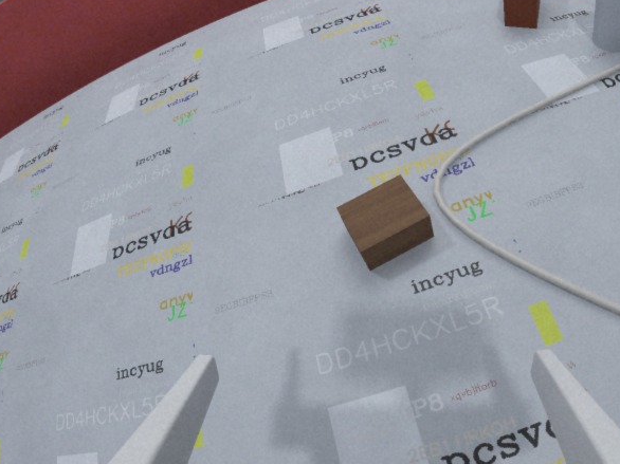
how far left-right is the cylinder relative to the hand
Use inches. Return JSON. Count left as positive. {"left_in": -6.7}
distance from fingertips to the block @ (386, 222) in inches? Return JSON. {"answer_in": 4.7}
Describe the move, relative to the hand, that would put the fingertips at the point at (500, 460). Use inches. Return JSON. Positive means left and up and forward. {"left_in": -2.2, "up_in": -3.0, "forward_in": 1.2}
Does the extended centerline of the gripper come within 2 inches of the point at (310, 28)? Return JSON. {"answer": false}
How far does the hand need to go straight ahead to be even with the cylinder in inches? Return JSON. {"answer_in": 7.8}
